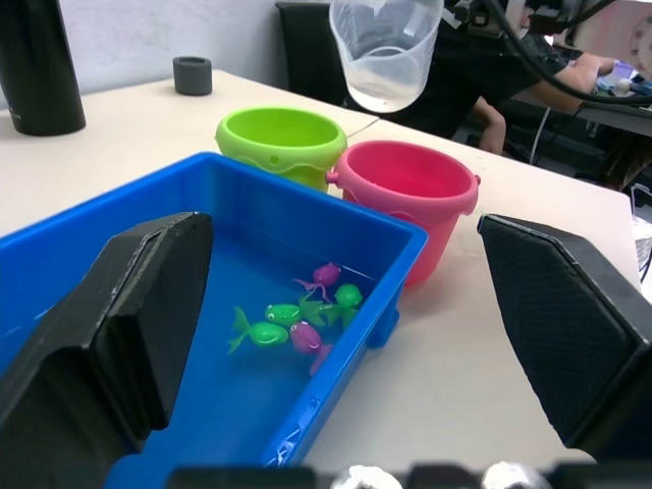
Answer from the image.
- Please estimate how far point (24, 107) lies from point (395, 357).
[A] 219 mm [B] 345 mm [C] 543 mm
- C
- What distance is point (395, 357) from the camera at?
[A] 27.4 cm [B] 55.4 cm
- A
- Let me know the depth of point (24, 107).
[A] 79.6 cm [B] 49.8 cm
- B
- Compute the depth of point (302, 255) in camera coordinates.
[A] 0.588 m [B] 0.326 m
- B
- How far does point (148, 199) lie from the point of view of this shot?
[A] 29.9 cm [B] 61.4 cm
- A
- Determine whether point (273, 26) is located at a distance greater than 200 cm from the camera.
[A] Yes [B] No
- B
